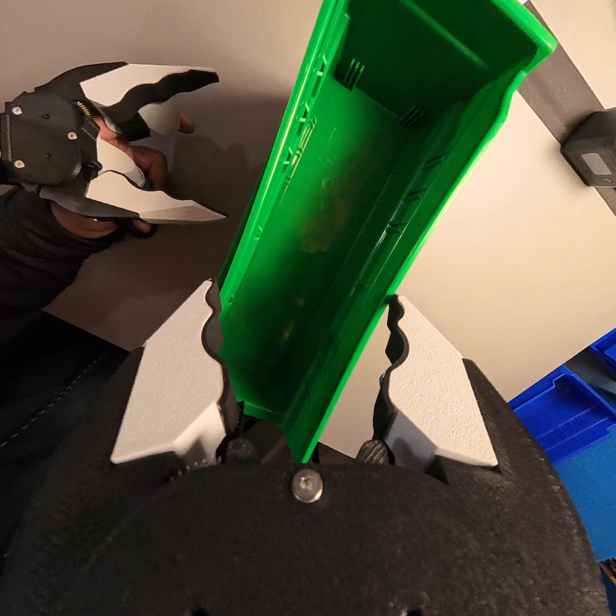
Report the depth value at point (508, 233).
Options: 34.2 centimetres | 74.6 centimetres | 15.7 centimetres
34.2 centimetres

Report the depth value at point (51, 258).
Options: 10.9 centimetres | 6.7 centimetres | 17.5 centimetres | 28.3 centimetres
28.3 centimetres

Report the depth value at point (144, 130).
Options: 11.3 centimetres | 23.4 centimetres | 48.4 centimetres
23.4 centimetres

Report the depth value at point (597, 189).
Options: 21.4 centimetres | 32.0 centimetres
32.0 centimetres

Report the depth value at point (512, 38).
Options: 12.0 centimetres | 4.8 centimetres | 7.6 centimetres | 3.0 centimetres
12.0 centimetres

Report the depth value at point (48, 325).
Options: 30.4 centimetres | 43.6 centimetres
43.6 centimetres

